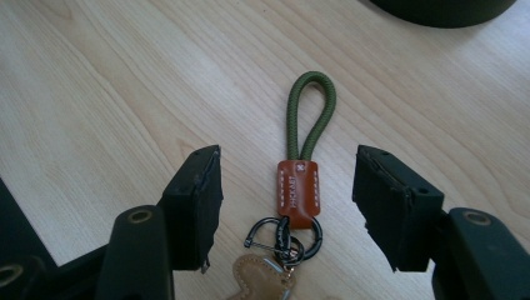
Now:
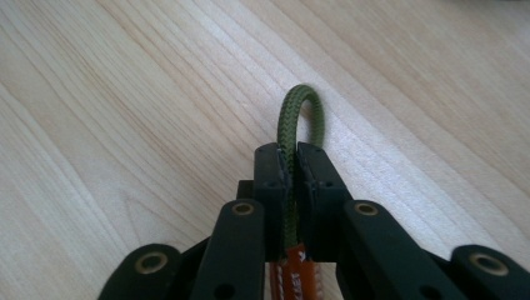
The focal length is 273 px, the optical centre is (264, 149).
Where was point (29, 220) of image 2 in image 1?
[105, 159]
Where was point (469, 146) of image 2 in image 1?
[422, 113]
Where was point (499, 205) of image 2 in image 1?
[445, 150]
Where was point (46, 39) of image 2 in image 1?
[127, 37]
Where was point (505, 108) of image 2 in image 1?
[443, 90]
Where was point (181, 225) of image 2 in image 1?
[223, 163]
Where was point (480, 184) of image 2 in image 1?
[431, 137]
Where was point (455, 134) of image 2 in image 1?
[413, 105]
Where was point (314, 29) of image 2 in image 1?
[317, 38]
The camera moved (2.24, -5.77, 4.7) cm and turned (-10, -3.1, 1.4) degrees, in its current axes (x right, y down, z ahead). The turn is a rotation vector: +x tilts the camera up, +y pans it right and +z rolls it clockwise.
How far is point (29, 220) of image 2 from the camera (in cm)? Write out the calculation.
In image 1: (105, 159)
Lens distortion: small
Corrected for the turn = (105, 159) rotated by (10, 3.1, -1.4) degrees = (123, 115)
Parallax in y = 115 - 220 = -105 px
Pixels from centre = 115 - 149 = -34 px
Depth = (focal length * move down - pixels from centre * move ahead) / parallax = (273 * (-5.77) - (-34) * 4.7) / (-105) = (-1575.21 - (-159.8)) / (-105) = -1415.41 / (-105) = 13.5 cm
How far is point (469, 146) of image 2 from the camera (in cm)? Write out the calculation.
In image 1: (422, 113)
Lens distortion: small
Corrected for the turn = (422, 113) rotated by (10, 3.1, -1.4) degrees = (448, 56)
Parallax in y = 56 - 146 = -90 px
Pixels from centre = 56 - 149 = -93 px
Depth = (focal length * move down - pixels from centre * move ahead) / parallax = (273 * (-5.77) - (-93) * 4.7) / (-90) = (-1575.21 - (-437.1)) / (-90) = -1138.11 / (-90) = 12.6 cm
